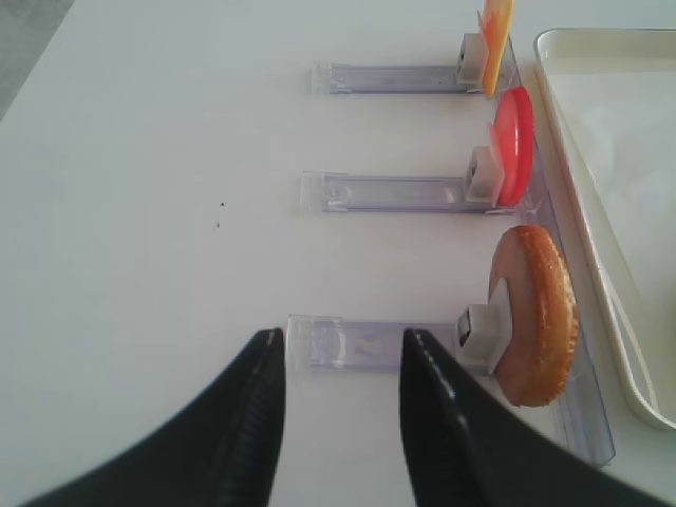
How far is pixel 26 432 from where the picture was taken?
290mm

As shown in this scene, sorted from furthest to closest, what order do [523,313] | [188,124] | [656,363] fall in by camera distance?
[188,124] > [656,363] > [523,313]

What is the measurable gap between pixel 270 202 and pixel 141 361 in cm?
12.8

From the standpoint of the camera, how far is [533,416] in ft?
0.869

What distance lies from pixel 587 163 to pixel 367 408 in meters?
0.215

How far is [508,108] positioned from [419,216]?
0.086 meters

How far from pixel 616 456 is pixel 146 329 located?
0.261 m

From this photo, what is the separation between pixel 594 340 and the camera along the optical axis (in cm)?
28.2

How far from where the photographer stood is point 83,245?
0.346 m

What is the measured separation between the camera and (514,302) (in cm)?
22.4

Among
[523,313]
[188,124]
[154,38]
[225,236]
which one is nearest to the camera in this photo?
[523,313]

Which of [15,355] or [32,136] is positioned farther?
[32,136]

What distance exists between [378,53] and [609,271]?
249 millimetres

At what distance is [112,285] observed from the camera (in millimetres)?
329

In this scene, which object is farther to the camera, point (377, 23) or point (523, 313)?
point (377, 23)

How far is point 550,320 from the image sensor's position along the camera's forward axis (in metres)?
0.201

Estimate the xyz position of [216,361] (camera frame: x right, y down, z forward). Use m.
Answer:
(-0.070, 0.075, 0.297)

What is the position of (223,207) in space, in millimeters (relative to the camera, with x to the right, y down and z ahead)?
(-79, -15, 353)

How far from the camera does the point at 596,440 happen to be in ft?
0.833

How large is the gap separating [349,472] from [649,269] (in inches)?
7.99

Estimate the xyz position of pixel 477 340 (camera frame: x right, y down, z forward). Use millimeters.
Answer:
(66, 53, 247)

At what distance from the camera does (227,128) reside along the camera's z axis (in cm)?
39.5

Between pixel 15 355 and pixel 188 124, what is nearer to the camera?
pixel 15 355
